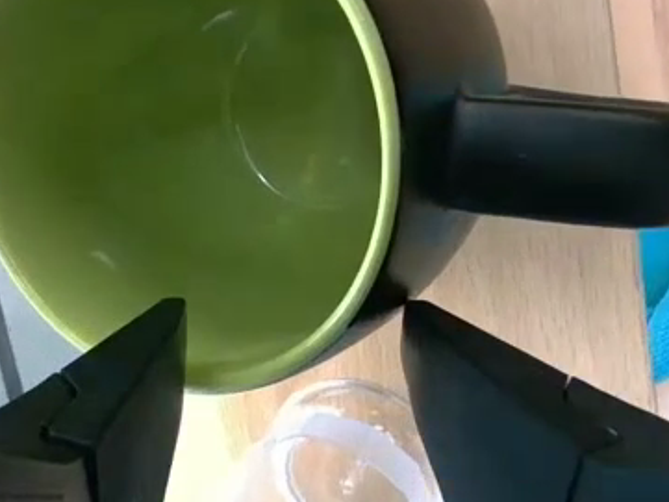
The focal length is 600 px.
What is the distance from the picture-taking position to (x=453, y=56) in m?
0.095

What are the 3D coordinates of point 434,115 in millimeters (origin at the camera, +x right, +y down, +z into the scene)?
(14, -19, 88)

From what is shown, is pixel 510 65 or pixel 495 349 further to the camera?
pixel 510 65

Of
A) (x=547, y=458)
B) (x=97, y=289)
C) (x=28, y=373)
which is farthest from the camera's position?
(x=28, y=373)

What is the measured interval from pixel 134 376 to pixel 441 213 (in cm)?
5.3

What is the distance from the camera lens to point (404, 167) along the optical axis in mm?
83

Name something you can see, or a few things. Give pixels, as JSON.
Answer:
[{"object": "clear glass cup", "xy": [349, 480]}]

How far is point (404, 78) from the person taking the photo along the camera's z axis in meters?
0.081

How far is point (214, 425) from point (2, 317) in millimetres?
1586

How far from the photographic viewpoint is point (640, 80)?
0.309 metres

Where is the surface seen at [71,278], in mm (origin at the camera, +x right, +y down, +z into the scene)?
(-56, 6, 122)

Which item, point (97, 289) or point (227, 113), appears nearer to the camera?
point (97, 289)

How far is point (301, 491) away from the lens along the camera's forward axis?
21.9 cm

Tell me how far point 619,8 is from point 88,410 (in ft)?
1.041

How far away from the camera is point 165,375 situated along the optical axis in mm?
83

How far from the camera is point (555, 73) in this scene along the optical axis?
0.174 meters

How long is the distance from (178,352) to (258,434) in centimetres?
15.3

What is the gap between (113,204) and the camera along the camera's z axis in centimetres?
13.7
